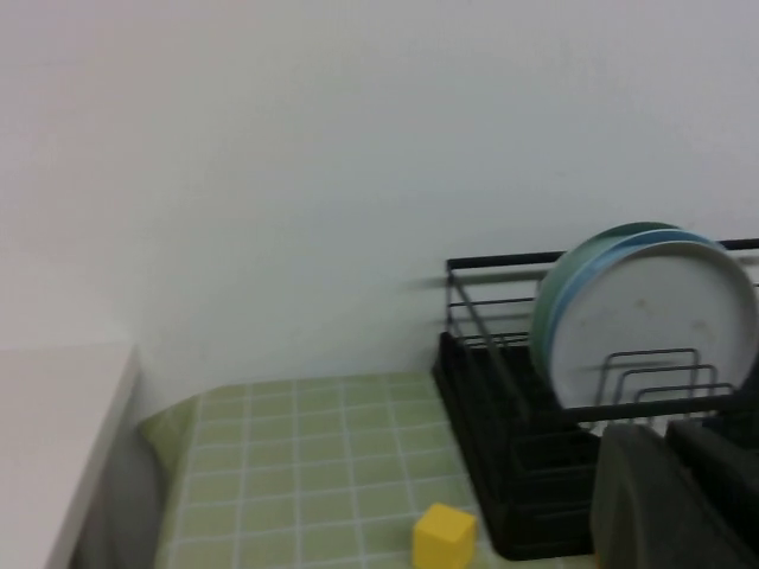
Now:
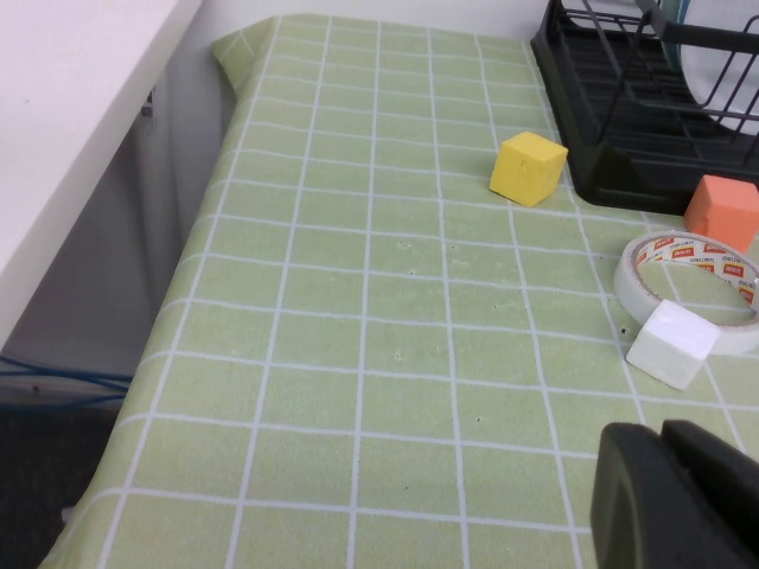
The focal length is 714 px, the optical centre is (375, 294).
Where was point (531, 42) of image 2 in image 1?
[433, 370]
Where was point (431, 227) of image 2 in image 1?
out of view
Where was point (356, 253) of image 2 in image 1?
out of view
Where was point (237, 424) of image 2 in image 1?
out of view
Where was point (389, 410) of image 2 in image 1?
out of view
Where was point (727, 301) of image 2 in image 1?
out of view
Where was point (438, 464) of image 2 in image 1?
out of view
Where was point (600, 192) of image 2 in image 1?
[516, 549]
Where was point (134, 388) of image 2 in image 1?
out of view
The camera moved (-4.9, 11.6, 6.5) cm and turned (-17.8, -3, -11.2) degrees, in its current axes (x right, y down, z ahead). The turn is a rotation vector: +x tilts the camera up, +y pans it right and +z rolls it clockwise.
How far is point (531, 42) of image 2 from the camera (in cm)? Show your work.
Same point in image 1: (433, 370)
Lens distortion: small
With the camera's turn undone = (433, 370) rotated by (17.8, 3, 11.2) degrees = (478, 161)
Shift in y = 161 - 42 = 119 px
Pixels from centre = 161 - 294 = -133 px
Depth = (focal length * move down - pixels from centre * move ahead) / shift = (714 * 11.6 - (-133) * 6.5) / 119 = (8282.4 - (-864.5)) / 119 = 9146.9 / 119 = 76.9 cm
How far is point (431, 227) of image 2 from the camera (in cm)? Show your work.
Same point in image 1: out of view, so can't triangulate
Depth ~ 48.4 cm
